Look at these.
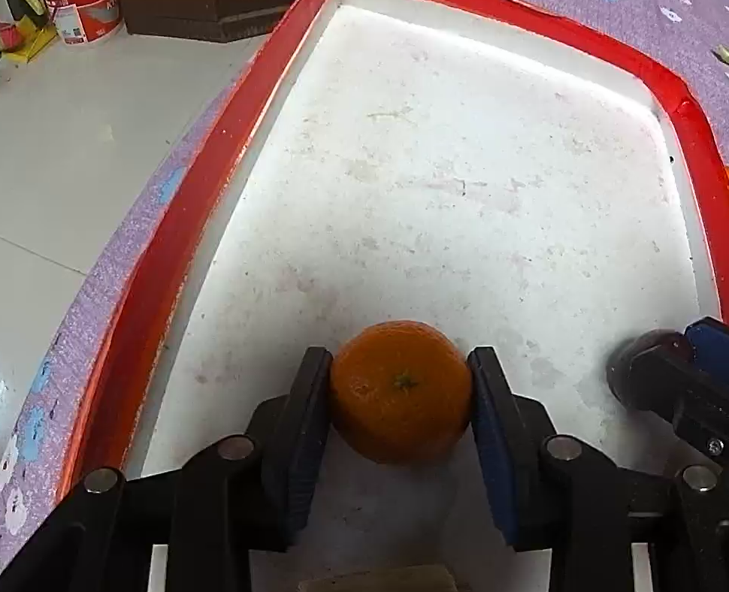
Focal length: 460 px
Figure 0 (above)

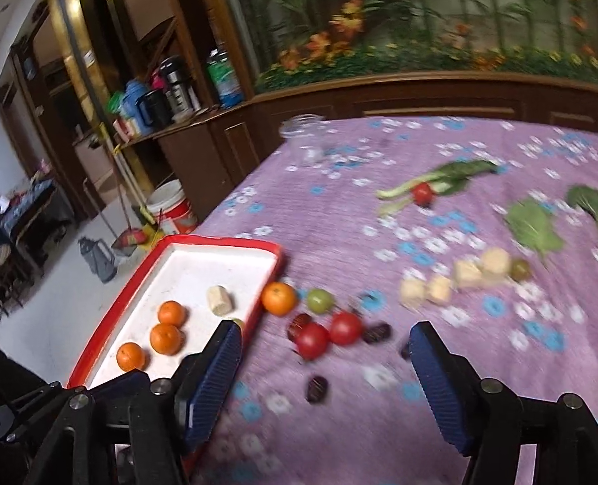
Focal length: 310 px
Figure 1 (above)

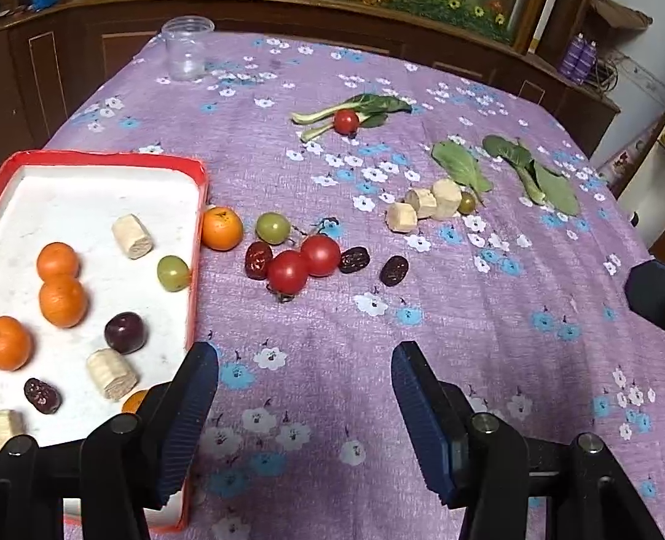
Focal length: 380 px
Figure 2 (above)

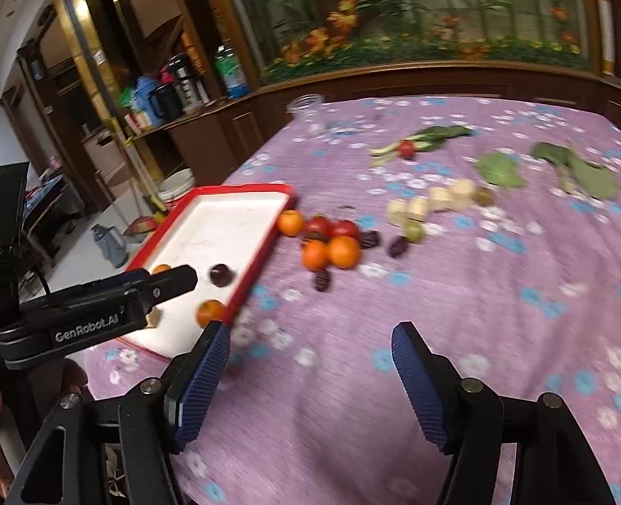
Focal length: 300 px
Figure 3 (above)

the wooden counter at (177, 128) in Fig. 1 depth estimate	148 cm
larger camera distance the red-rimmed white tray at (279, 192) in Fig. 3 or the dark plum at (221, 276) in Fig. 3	the red-rimmed white tray
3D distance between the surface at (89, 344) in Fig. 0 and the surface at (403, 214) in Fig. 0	12 cm
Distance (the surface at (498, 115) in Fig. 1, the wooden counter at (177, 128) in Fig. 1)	157 cm
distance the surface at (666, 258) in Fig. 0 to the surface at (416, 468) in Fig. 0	14 cm
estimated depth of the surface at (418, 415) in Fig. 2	9 cm
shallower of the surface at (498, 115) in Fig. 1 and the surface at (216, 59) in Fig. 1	the surface at (498, 115) in Fig. 1
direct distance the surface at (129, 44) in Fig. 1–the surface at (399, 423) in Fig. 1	247 cm
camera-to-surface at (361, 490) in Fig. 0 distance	12 cm
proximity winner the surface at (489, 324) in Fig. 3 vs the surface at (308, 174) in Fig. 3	the surface at (489, 324) in Fig. 3
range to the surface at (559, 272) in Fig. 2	38 cm
